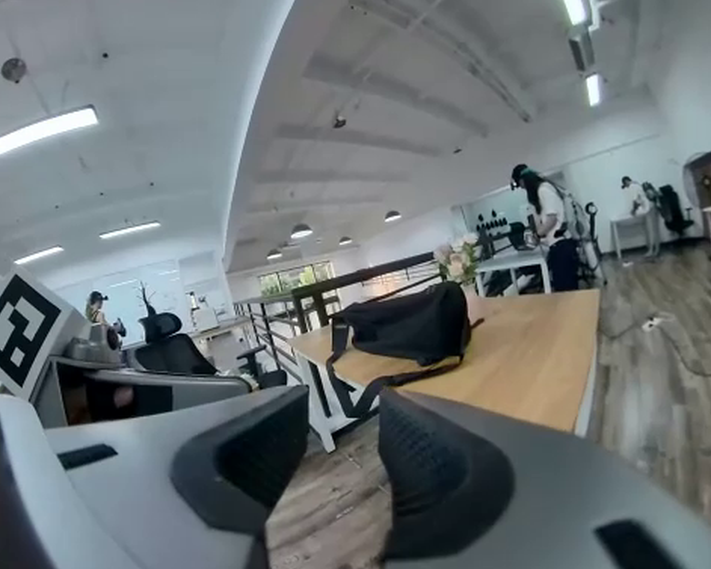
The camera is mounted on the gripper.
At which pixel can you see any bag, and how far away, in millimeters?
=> (x=415, y=322), 593 mm
